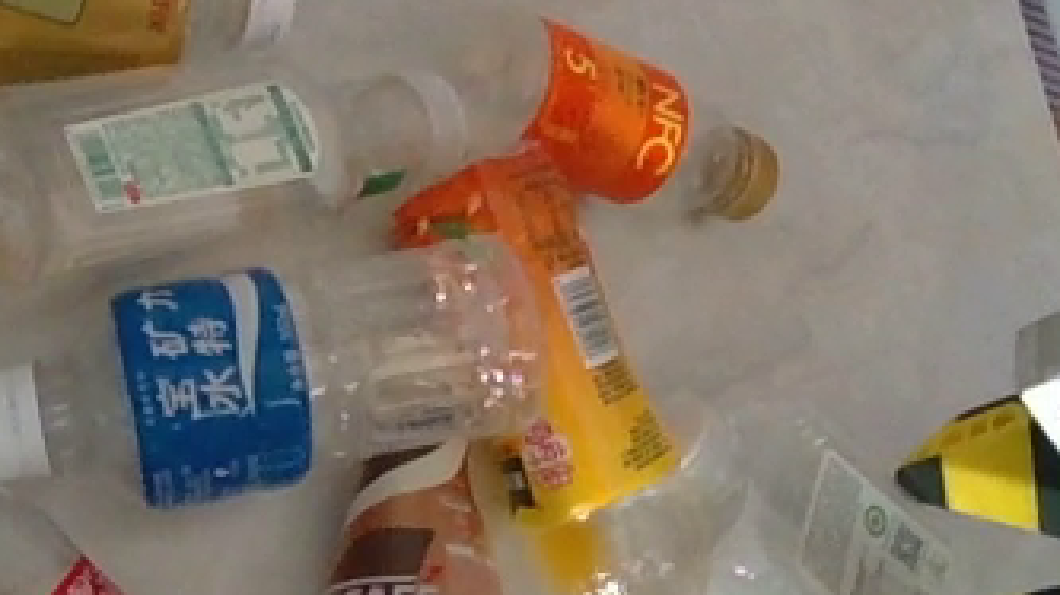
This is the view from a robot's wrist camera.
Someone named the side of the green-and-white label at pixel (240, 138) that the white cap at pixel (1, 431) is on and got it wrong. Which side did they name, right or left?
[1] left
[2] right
2
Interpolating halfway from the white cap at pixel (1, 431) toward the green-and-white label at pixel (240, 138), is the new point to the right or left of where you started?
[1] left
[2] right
2
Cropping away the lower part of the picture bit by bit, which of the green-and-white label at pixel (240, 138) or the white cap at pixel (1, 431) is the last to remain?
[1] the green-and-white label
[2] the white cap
1
